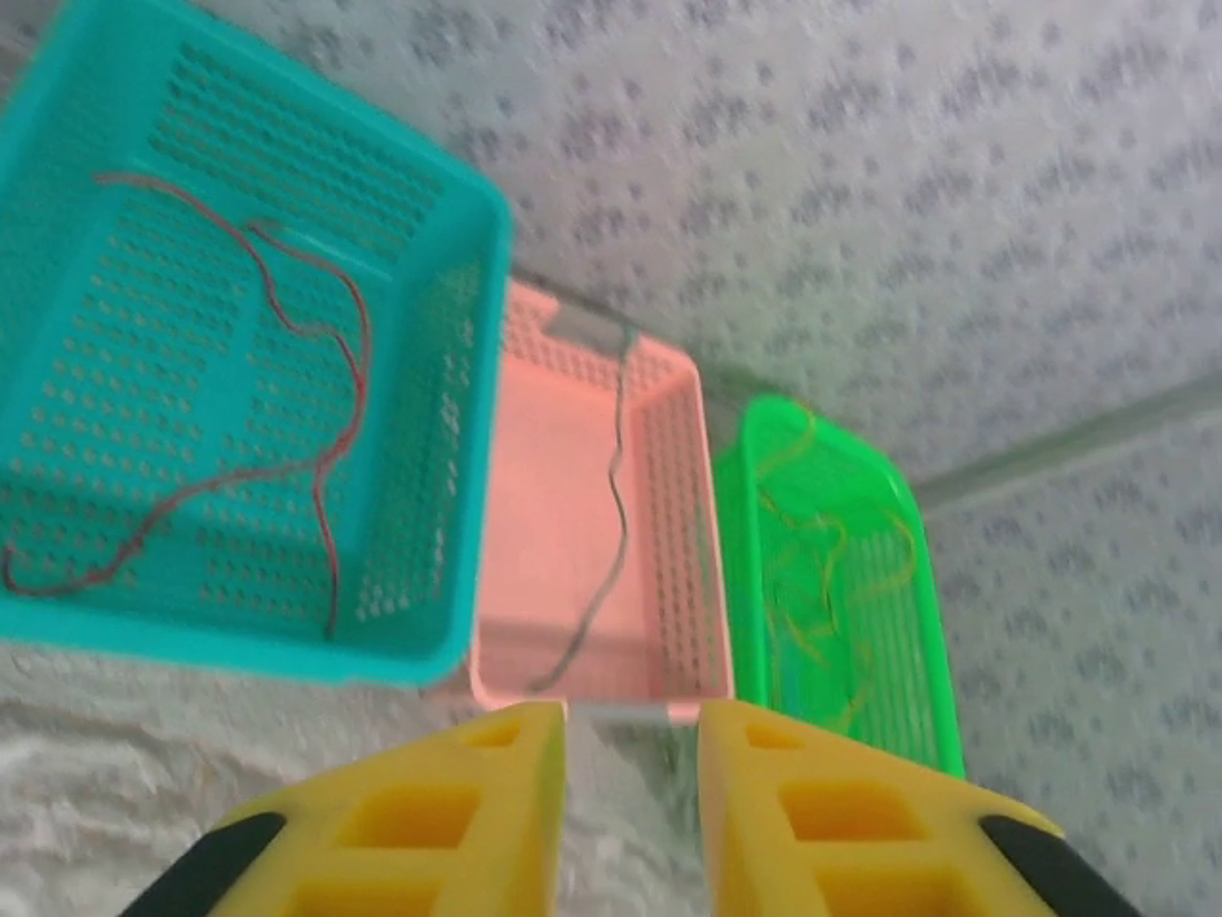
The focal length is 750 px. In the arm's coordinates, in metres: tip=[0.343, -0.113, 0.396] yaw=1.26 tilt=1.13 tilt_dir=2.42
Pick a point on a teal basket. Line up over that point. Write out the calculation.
Teal basket: at (155, 373)
Where the gripper would land: (113, 850)
Gap right in the picture ≈ -0.054 m (as if seen from straight overhead; perspective puts the point's pixel right of the landing spot)
Gap up in the picture ≈ 0.244 m
Picture right, in the arm's axes = (cos(yaw), sin(yaw)) = (cos(1.26), sin(1.26)) = (0.306, 0.952)
Picture up, in the arm's axes = (-sin(yaw), cos(yaw)) = (-0.952, 0.306)
Move = gap right × picture right + gap up × picture up = -0.054 × (0.306, 0.952) + 0.244 × (-0.952, 0.306) = (-0.249, 0.023) m
Goal = tip + move = (0.343, -0.113) + (-0.249, 0.023) = (0.094, -0.090) m
Length of the move = √((-0.249)² + 0.023²) = 0.250 m
Lined up before moving (within 0.02 m)? 0.250 ≥ 0.02, so no
